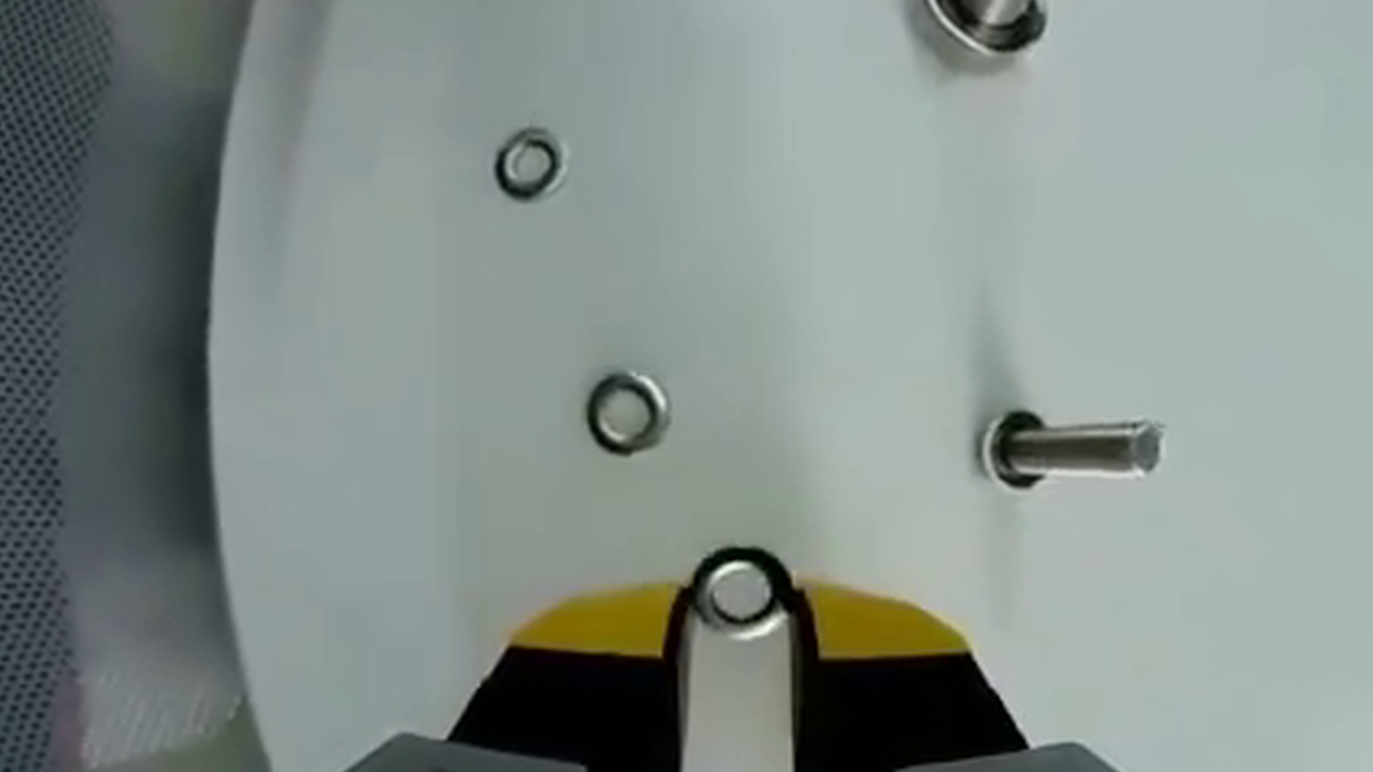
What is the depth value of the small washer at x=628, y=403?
I'd estimate 0.159 m.

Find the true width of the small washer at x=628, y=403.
Maybe 0.020 m.

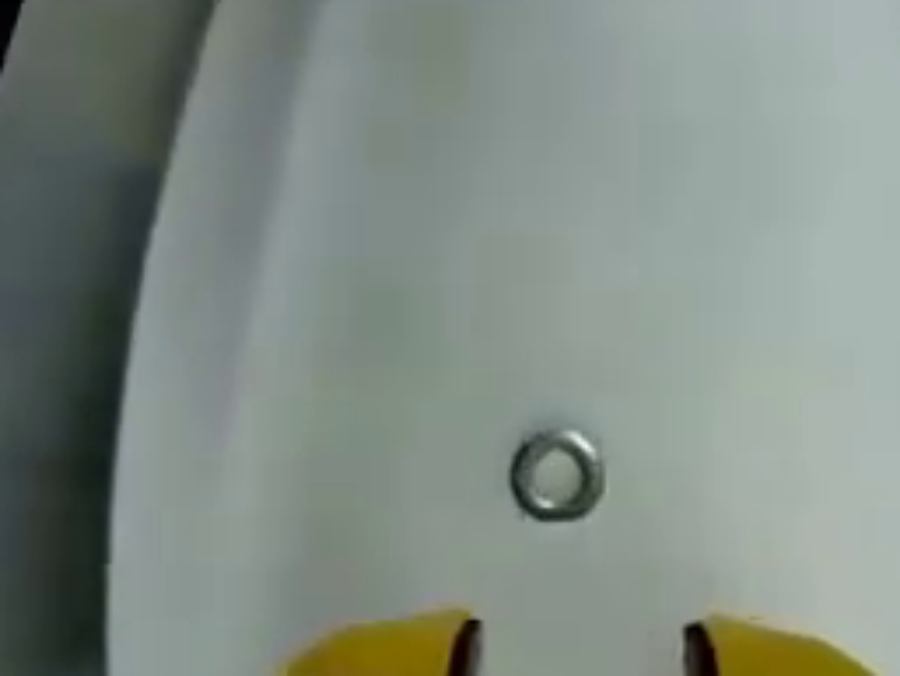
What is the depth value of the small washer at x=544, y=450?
I'd estimate 0.155 m.

